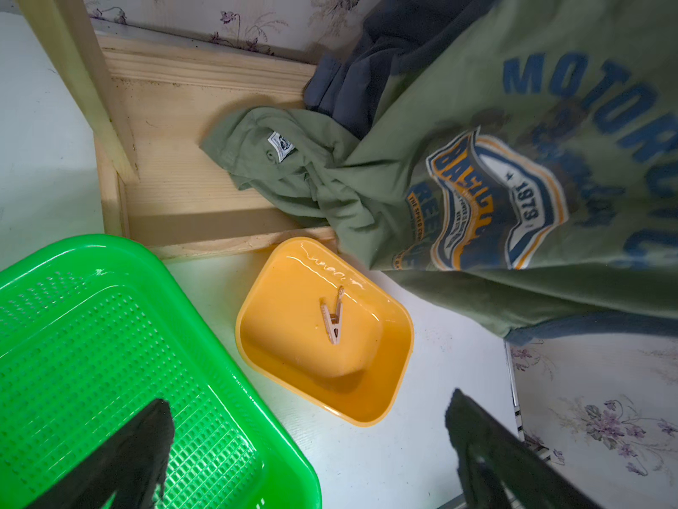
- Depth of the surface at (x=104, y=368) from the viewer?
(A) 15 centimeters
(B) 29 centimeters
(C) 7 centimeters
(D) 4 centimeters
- B
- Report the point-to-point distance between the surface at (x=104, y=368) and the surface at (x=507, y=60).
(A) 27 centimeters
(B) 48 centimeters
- B
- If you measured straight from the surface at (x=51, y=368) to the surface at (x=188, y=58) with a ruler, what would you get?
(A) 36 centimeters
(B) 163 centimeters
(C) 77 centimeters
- A
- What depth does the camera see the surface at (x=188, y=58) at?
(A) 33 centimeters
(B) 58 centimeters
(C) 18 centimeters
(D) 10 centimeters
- A
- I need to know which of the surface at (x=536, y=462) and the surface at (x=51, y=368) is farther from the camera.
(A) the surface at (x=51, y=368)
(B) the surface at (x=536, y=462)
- A
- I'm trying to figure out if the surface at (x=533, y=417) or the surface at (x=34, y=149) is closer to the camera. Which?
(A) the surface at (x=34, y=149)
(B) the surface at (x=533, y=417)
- A
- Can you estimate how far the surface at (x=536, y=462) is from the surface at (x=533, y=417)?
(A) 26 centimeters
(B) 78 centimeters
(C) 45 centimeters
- B
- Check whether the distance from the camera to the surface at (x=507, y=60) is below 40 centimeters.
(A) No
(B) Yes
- B
